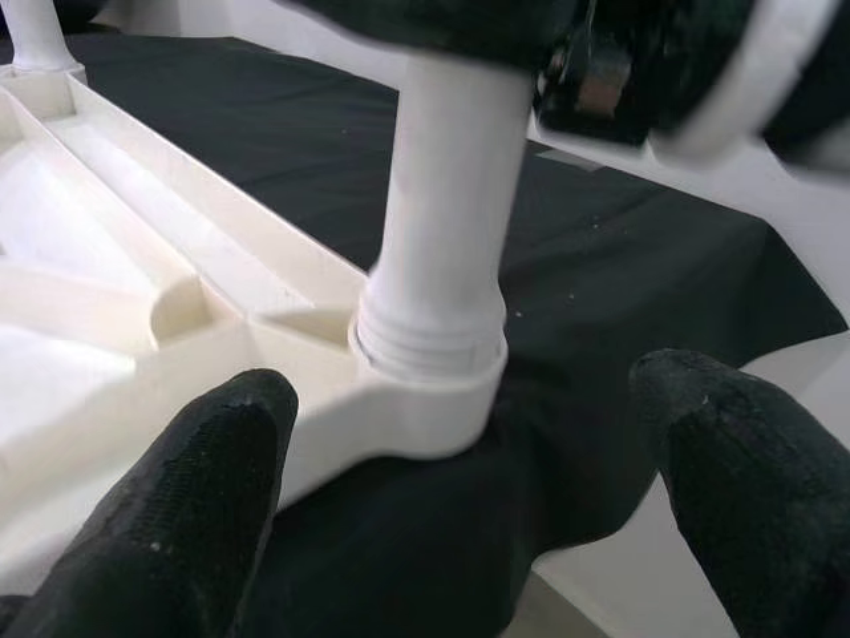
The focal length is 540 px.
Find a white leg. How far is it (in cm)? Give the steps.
Location: (432, 305)
Edge pixels: (386, 213), (507, 226)
Size in the image = sqrt((507 - 386)^2 + (226 - 213)^2) = 122 px
Real size: about 4.1 cm
Depth = focal length * real size / size in the image = 540 * 4.1 / 122 = 18.1 cm
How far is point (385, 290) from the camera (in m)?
0.19
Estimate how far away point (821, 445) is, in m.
0.07
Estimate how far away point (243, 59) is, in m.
0.89
